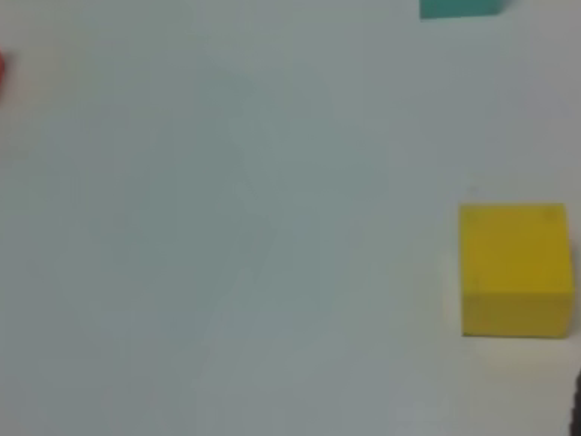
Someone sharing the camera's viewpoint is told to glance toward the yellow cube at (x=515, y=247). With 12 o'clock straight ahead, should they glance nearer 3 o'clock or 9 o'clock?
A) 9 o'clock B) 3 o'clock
B
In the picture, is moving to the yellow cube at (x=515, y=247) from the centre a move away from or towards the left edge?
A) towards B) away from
B
